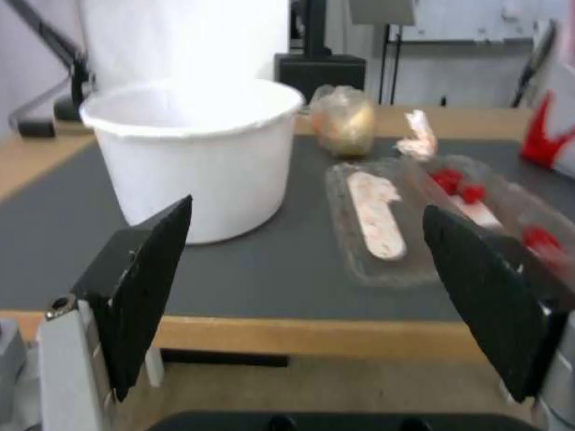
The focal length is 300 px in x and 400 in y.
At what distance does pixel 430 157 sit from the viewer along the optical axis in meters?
0.43

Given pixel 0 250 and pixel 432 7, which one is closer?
pixel 0 250

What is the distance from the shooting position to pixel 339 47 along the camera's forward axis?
2800mm

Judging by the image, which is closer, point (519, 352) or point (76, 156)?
point (519, 352)

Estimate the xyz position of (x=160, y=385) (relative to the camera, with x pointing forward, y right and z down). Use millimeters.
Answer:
(1168, -498, 500)

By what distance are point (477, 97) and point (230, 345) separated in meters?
3.56

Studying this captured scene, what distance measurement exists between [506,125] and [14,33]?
122.2cm

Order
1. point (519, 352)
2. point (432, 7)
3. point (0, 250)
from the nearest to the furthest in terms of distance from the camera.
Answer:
point (519, 352) < point (0, 250) < point (432, 7)

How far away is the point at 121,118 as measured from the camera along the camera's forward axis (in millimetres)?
340

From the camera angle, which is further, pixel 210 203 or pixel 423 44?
pixel 423 44

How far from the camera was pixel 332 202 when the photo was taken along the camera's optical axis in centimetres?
35.3

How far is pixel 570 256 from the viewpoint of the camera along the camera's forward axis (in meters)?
0.25

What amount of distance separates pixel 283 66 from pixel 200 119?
0.28m

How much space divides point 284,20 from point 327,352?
71.1 cm

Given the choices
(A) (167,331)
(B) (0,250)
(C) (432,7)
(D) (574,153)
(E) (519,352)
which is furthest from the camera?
(C) (432,7)

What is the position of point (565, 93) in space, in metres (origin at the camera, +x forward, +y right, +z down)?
(0.416, 0.383, -0.126)

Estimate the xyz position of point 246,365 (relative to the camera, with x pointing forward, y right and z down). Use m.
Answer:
(1.231, -0.168, 0.462)

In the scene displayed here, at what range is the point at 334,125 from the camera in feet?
1.46

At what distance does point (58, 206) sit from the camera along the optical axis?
33.6cm

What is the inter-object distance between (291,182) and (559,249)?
0.27 meters

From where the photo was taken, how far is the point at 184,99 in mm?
410

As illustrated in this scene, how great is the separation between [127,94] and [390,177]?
0.33 metres

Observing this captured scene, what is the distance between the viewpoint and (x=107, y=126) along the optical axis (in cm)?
23.3
